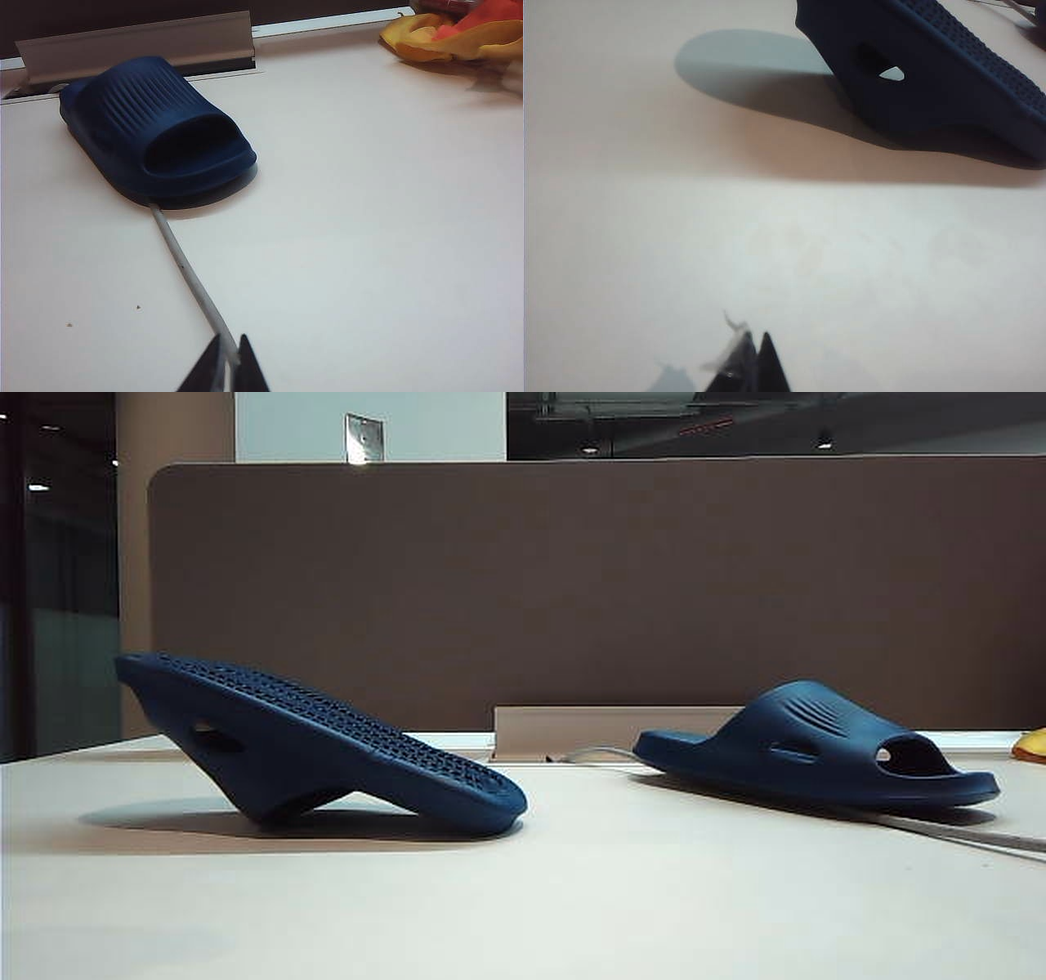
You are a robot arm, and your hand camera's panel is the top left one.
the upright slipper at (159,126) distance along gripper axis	23 centimeters.
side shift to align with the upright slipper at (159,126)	8 centimeters left.
